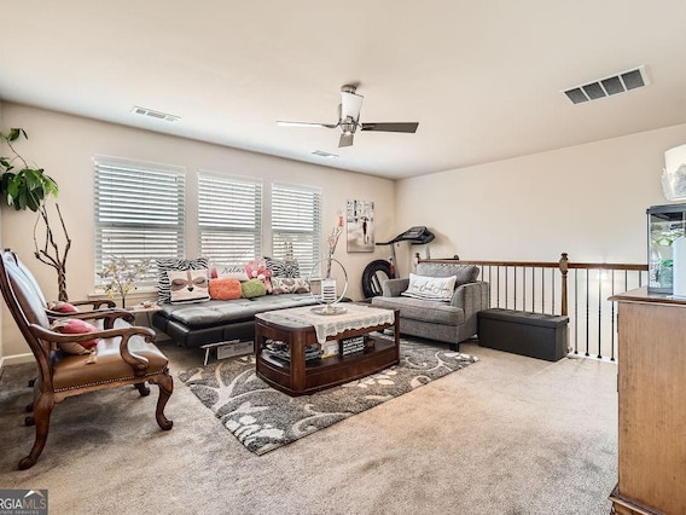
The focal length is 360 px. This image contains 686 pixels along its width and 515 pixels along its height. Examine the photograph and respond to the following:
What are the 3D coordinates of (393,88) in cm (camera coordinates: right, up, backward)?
(46, 152, -320)

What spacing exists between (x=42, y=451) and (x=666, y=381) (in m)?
3.10

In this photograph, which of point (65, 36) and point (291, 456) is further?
point (65, 36)

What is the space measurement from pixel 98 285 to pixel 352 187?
4217 millimetres

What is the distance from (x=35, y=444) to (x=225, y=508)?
120 cm

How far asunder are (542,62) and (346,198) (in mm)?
4219

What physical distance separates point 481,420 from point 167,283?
367 cm

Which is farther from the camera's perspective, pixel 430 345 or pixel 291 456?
pixel 430 345

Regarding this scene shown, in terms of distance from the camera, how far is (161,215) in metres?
4.64

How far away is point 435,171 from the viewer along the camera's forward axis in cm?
657

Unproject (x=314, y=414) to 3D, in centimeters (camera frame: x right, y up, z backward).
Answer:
(-19, -109, -250)

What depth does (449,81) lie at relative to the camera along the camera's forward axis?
3.04m

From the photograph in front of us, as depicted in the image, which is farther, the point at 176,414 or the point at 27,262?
the point at 27,262

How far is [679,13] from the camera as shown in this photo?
208cm

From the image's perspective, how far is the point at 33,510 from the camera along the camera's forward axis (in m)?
1.65

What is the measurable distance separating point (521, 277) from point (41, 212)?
6.20 m

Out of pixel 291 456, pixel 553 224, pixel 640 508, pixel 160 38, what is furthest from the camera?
pixel 553 224

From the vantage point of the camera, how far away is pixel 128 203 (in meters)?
4.42

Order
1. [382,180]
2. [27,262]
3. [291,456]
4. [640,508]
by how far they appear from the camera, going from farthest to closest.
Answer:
[382,180] → [27,262] → [291,456] → [640,508]

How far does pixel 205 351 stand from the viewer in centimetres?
388

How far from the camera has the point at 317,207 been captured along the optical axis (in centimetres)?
624

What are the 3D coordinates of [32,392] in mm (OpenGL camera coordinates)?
(-2499, -1085, -2987)

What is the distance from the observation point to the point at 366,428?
2.32 metres
